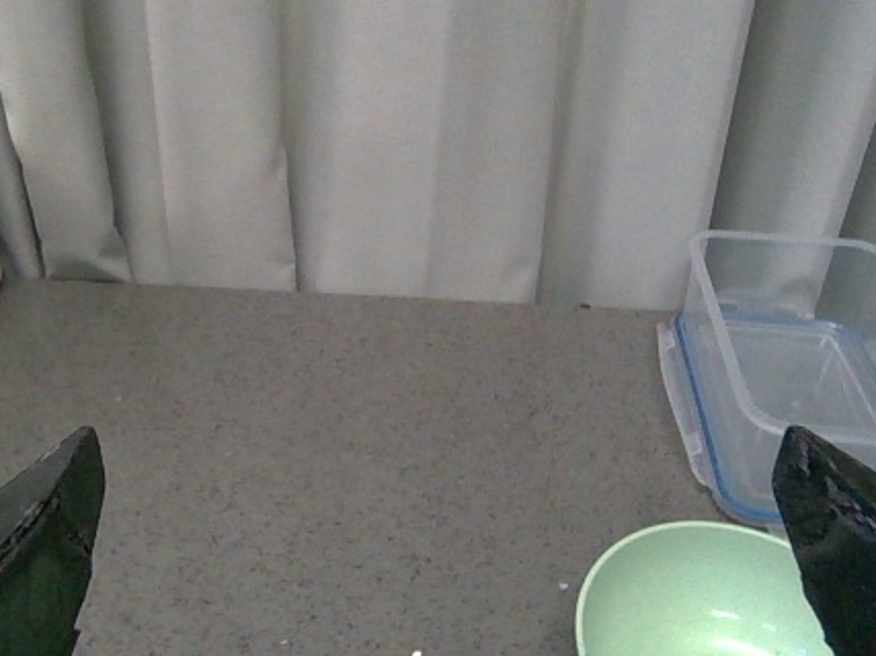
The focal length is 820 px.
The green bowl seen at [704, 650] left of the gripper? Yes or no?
No.

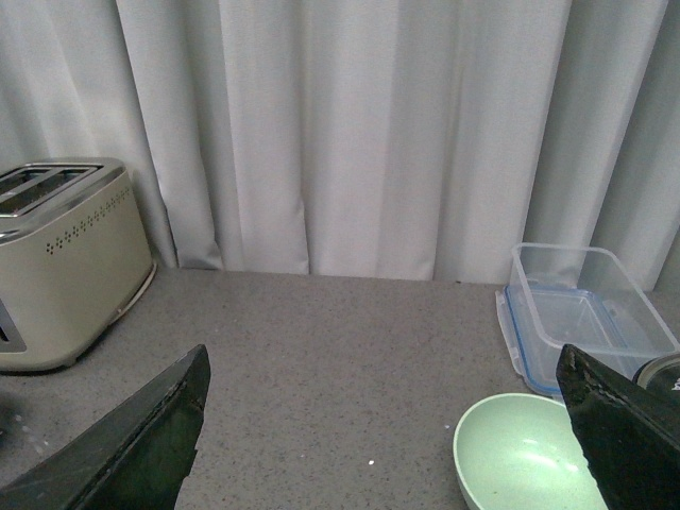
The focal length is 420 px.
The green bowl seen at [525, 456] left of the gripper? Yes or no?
No.

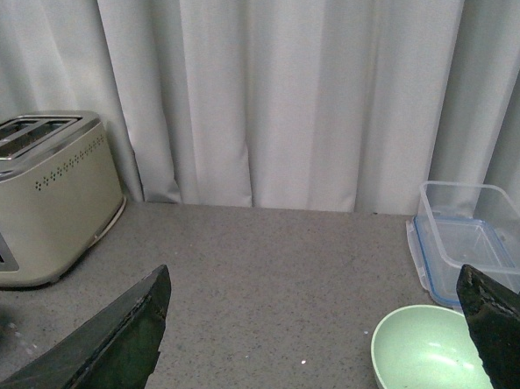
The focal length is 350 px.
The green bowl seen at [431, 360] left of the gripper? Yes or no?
No.

